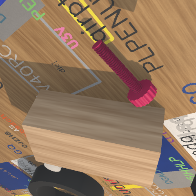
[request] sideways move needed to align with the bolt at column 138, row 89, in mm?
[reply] 36 millimeters right
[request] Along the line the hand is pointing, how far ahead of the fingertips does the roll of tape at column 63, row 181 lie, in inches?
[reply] roughly 4.2 inches
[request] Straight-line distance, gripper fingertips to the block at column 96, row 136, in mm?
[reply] roughly 59 millimeters
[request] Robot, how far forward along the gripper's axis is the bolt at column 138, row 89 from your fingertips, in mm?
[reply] roughly 63 millimeters
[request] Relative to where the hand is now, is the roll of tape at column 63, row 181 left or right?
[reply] left
